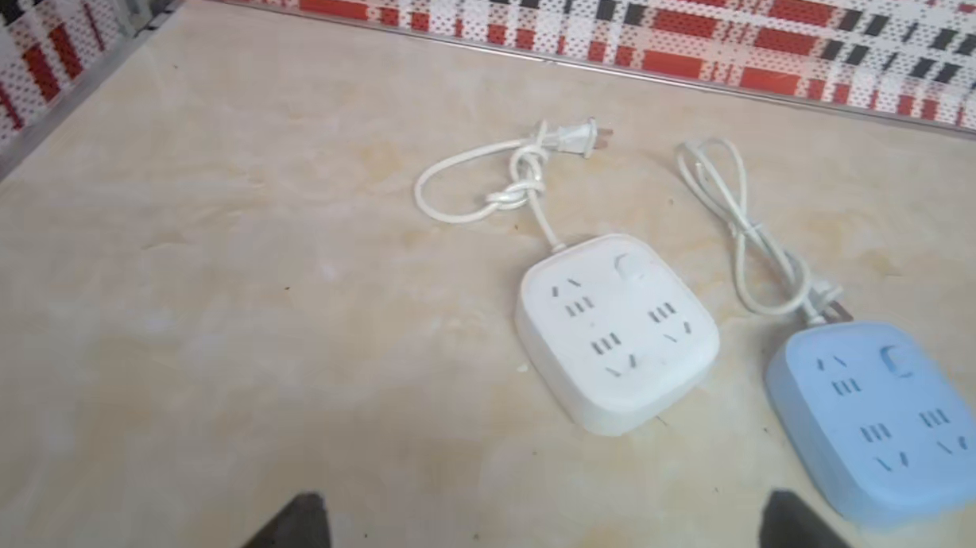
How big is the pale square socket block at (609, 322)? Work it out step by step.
True size ~ 10.0 cm
Opposite edges: (560, 252), (668, 406)
Size in the image = sqrt((668 - 560)**2 + (406 - 252)**2) = 188 px
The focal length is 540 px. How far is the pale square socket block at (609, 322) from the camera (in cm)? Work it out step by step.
Depth = focal length * true size / size in the image = 540 * 10.0 / 188 = 28.7 cm
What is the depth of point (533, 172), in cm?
37.6
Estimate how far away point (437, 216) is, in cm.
36.2
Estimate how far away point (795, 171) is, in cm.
47.9
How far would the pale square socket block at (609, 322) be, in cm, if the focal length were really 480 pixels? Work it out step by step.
Depth = focal length * true size / size in the image = 480 * 10.0 / 188 = 25.5 cm
